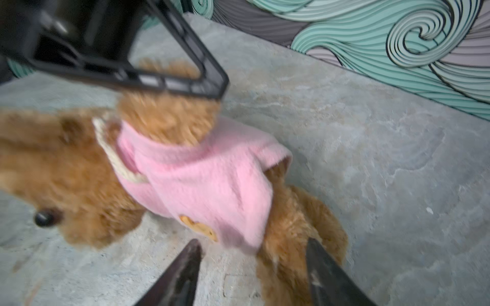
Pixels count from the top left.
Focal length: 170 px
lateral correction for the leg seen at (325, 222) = Right
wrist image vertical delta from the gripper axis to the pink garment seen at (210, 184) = 2.1 cm up
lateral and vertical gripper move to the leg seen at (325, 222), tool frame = 7.3 cm to the right, 4.7 cm down
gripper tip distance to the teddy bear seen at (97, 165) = 12.4 cm
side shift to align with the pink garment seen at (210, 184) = 2.5 cm to the left
